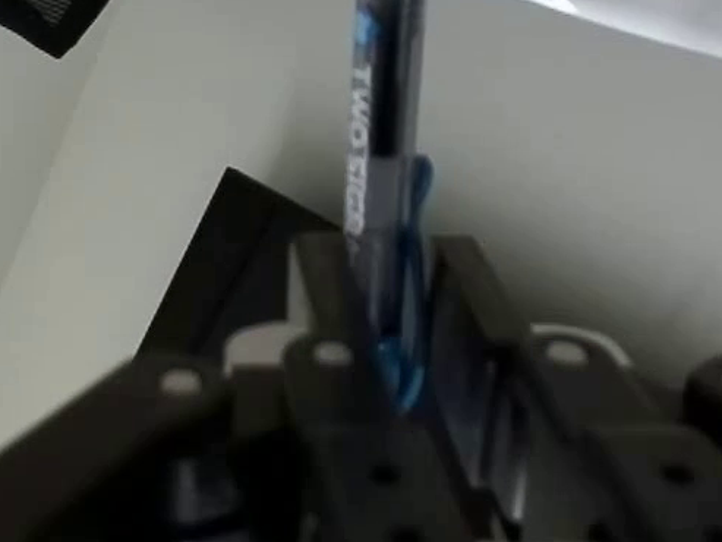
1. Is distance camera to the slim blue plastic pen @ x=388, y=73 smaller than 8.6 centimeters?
No
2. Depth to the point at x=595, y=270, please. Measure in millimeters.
Around 1433 millimeters
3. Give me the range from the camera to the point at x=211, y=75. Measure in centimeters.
Around 178.9 centimeters
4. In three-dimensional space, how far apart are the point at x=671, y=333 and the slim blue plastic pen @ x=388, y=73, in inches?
Around 50.6 inches
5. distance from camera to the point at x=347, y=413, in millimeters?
Around 118 millimeters
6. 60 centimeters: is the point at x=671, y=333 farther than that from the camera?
Yes
